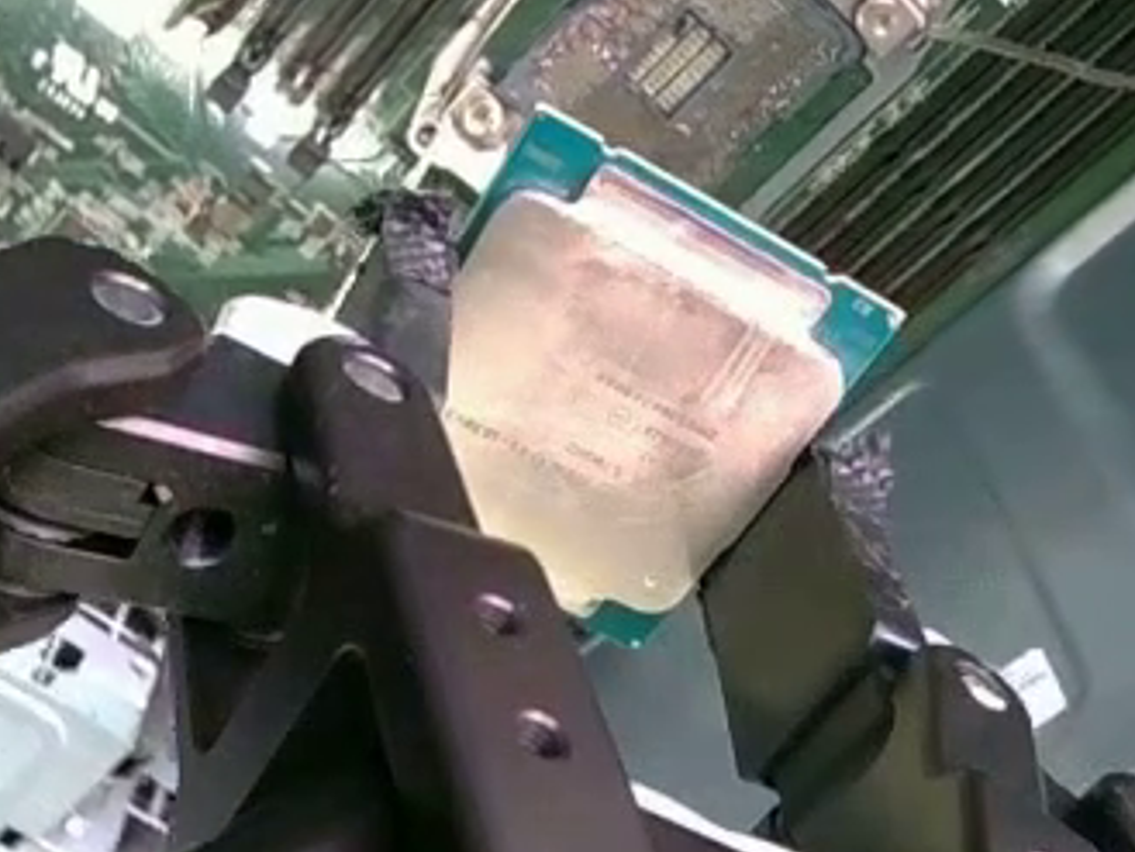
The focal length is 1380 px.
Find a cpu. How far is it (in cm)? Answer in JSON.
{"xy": [650, 377], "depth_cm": 14.3}
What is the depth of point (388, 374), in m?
0.114
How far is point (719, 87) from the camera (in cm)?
28.5
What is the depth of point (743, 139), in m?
0.291
